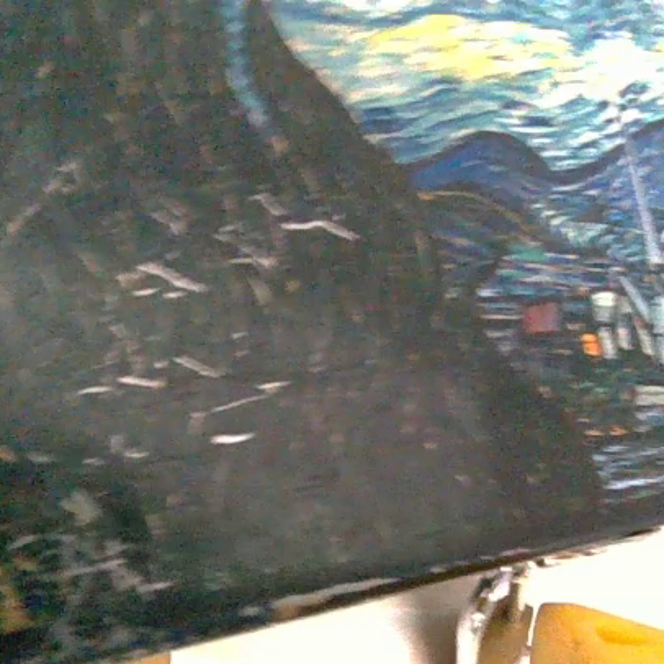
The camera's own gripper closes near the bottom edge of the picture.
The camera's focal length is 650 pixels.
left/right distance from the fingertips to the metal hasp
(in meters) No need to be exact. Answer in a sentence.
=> The off-center distance of the metal hasp from the gripper centerline is 0.03 metres to the right.
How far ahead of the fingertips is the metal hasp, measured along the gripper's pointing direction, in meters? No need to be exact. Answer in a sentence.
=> The metal hasp lies ahead of the gripper tips, along the gripper axis, by 0.04 metres.
